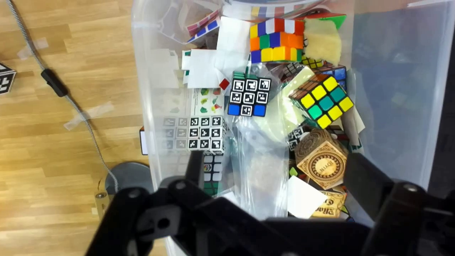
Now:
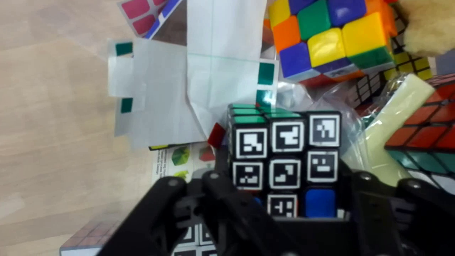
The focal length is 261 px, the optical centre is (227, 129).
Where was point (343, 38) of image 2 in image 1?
[272, 53]
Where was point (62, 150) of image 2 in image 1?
[135, 80]
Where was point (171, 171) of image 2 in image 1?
[200, 98]
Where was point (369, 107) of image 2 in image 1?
[287, 78]
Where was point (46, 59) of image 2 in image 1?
[128, 26]
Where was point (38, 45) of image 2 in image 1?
[124, 17]
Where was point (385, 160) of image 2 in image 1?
[288, 101]
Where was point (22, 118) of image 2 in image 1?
[114, 59]
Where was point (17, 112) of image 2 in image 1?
[111, 56]
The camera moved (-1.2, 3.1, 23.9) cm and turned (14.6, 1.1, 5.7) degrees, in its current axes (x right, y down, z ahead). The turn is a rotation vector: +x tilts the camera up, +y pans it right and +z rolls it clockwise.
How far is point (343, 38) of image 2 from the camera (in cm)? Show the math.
Match in image 1: (272, 53)
Lens distortion: small
Corrected for the turn = (272, 53) rotated by (-14.6, -1.1, -5.7) degrees = (261, 118)
Disparity in x = 261 - 343 = -82 px
Pixels from centre = 261 - 227 = 34 px
Depth = (focal length × move right - pixels from centre × move ahead) / disparity = (261 × (-1.2) - 34 × 23.9) / (-82) = (-313.2 - 812.6) / (-82) = -1125.8 / (-82) = 13.7 cm
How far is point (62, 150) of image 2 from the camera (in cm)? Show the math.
Match in image 1: (135, 80)
Lens distortion: small
Corrected for the turn = (135, 80) rotated by (-14.6, -1.1, -5.7) degrees = (129, 156)
Disparity in x = 129 - 62 = 67 px
Pixels from centre = 129 - 227 = -98 px
Depth = (focal length × move right - pixels from centre × move ahead) / disparity = (261 × (-1.2) - (-98) × 23.9) / 67 = (-313.2 - (-2342.2)) / 67 = 2029 / 67 = 30.3 cm
